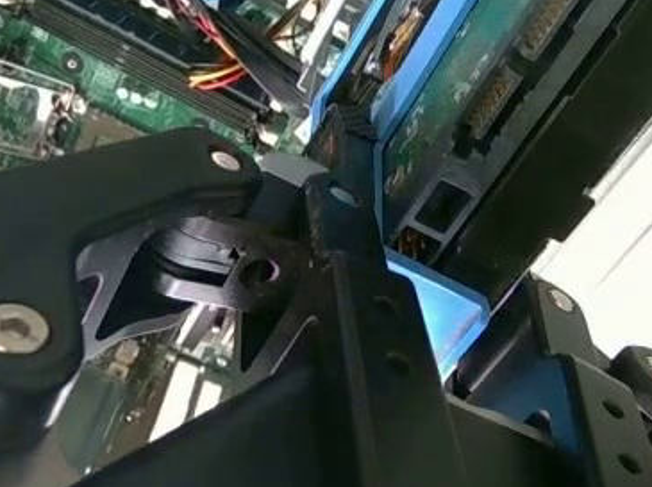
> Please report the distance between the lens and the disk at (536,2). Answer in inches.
Approx. 4.2 in.
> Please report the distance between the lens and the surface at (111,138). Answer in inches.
Approx. 16.1 in.
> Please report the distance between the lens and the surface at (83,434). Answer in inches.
Approx. 16.6 in.
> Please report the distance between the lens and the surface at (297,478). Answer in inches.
Approx. 2.8 in.
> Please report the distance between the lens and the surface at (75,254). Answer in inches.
Approx. 3.1 in.
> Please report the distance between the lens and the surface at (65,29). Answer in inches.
Approx. 14.4 in.
